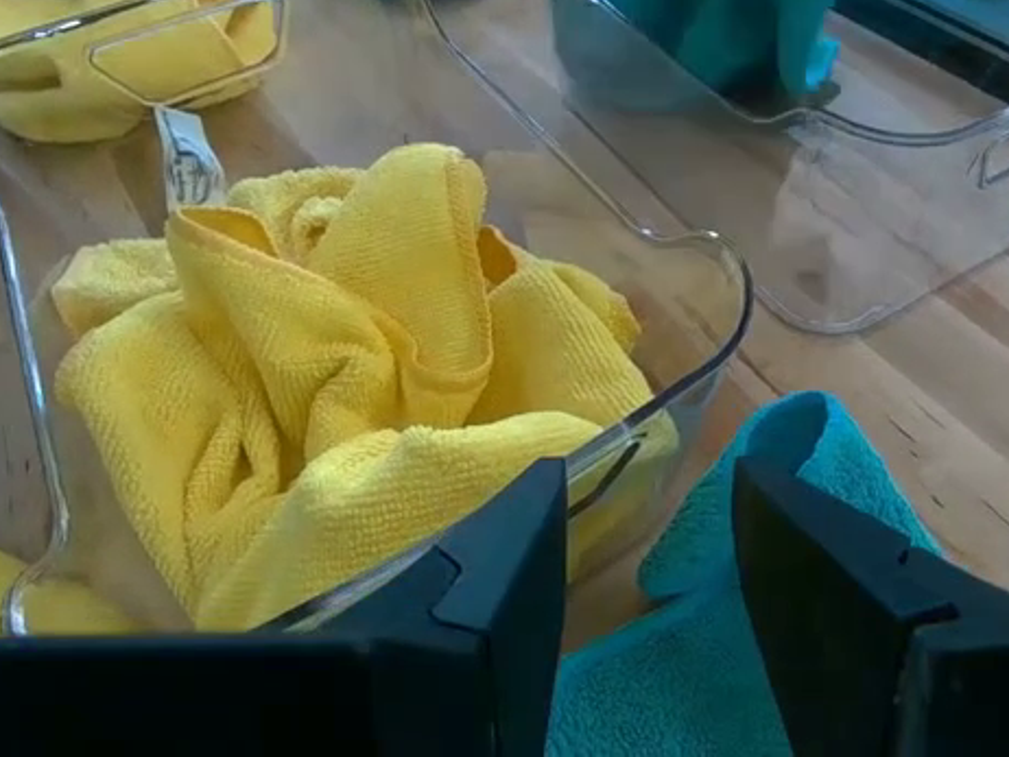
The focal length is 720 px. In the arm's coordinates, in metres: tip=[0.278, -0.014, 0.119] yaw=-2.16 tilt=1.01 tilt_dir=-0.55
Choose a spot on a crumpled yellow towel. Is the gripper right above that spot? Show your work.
Crumpled yellow towel: pixel (363, 365)
Where the gripper would land: (658, 693)
Gap right in the picture: about -0.086 m
Gap up in the picture: about 0.082 m
Picture right, in the arm's axes = (cos(yaw), sin(yaw)) = (cos(-2.16), sin(-2.16)) = (-0.556, -0.831)
Picture up, in the arm's axes = (-sin(yaw), cos(yaw)) = (0.831, -0.556)
Move = gap right * picture right + gap up * picture up = -0.086 * (-0.556, -0.831) + 0.082 * (0.831, -0.556) = (0.116, 0.026) m
Target = tip + move = (0.278, -0.014) + (0.116, 0.026) = (0.394, 0.012) m
Length of the move = sqrt(0.116^2 + 0.026^2) = 0.119 m
Lined up (within 0.02 m)? 0.119 >= 0.02, so no
